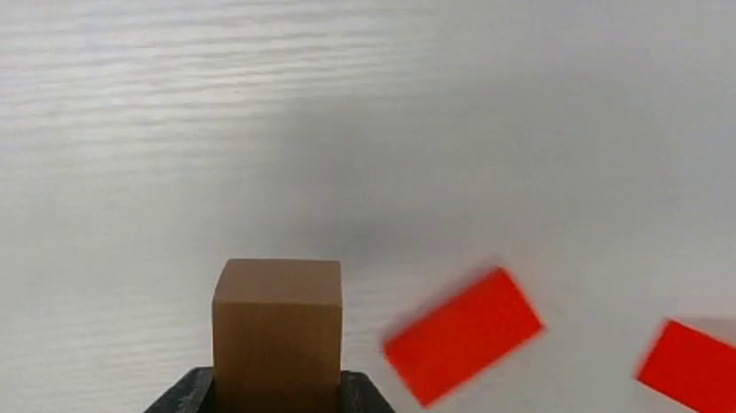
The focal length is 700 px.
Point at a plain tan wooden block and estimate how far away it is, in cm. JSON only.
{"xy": [279, 309], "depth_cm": 12.6}
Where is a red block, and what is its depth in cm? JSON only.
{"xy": [486, 321], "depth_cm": 23.0}
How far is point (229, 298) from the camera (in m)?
0.127
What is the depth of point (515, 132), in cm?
22.6
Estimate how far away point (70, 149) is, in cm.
22.6
